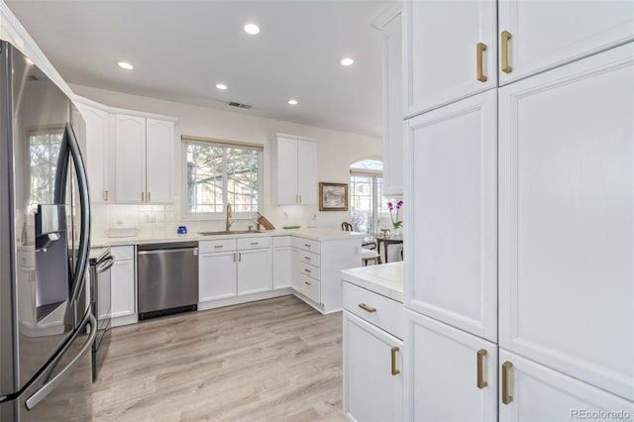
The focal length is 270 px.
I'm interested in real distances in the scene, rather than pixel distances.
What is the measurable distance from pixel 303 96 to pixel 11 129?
10.6ft

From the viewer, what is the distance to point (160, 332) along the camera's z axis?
287cm

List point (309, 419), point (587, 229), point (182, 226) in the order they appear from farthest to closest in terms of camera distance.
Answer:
point (182, 226)
point (309, 419)
point (587, 229)

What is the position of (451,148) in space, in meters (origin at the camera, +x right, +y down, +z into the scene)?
(0.50, -0.24, 1.02)

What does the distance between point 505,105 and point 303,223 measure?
4.22m

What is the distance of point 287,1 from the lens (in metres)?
1.96

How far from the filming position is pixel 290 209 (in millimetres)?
4801

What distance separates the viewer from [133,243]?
3010 mm

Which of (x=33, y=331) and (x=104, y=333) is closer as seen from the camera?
(x=33, y=331)

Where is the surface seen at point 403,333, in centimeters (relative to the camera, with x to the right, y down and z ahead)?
(39, 54, 121)

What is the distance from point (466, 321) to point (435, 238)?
31 centimetres

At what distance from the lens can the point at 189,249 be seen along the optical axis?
333cm

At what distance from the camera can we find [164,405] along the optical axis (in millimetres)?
1802

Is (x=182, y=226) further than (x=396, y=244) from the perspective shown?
No

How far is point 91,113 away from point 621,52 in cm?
403

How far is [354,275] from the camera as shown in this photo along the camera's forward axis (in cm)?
154

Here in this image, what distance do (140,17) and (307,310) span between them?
10.9 ft

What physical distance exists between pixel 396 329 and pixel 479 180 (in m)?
0.75

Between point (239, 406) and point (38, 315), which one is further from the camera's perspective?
point (239, 406)

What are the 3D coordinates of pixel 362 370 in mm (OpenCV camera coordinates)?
(244, 866, 1475)

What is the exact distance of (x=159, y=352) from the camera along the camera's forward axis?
8.12 ft

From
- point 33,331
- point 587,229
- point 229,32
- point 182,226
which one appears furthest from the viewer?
point 182,226

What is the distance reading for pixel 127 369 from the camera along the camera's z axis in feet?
7.26
